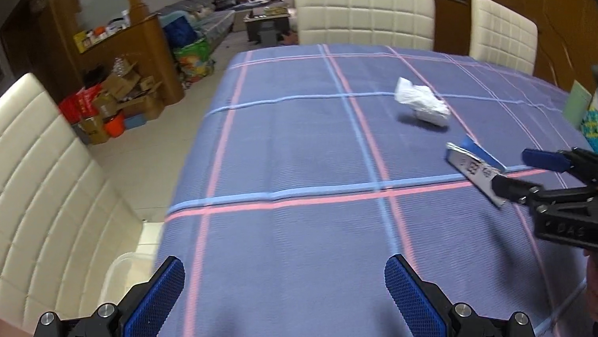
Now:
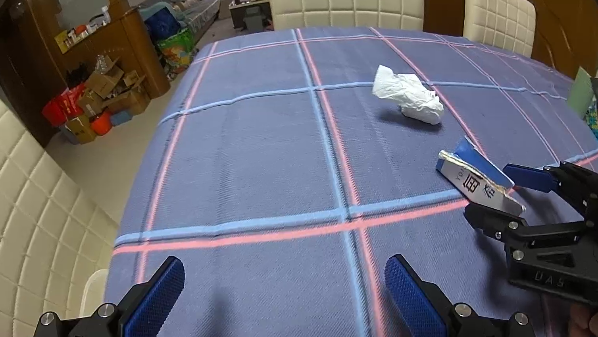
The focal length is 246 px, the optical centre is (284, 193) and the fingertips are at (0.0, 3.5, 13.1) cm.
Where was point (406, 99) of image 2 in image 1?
[420, 104]
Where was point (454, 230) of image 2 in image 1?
[463, 202]
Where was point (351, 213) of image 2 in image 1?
[383, 185]
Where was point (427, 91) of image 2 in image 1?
[437, 100]
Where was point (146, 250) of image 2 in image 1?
[208, 213]
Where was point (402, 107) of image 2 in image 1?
[418, 111]
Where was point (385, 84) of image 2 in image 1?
[404, 92]
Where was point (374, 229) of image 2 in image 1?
[402, 197]
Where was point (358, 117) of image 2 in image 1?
[382, 119]
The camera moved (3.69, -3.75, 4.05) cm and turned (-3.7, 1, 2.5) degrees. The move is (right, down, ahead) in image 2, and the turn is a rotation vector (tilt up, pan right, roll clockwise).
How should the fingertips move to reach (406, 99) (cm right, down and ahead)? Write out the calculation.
Match in image 1: (420, 104)
Lens distortion: too large to triangulate
Depth by eye ≈ 18.6 cm
Right of the camera ≈ 10.8 cm
Down from the camera ≈ -8.3 cm
From the fingertips = (right, down, depth) − fingertips = (10.8, -8.3, 18.6) − (0.0, 3.5, 13.1) = (10.8, -11.8, 5.5) cm
Would closing now pinch that exact spot? no
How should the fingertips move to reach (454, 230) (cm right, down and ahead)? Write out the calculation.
Match in image 1: (463, 202)
Lens distortion: too large to triangulate
Depth by eye ≈ 14.6 cm
Right of the camera ≈ 12.4 cm
Down from the camera ≈ 2.7 cm
From the fingertips = (right, down, depth) − fingertips = (12.4, 2.7, 14.6) − (0.0, 3.5, 13.1) = (12.4, -0.8, 1.5) cm
Would closing now pinch that exact spot? no
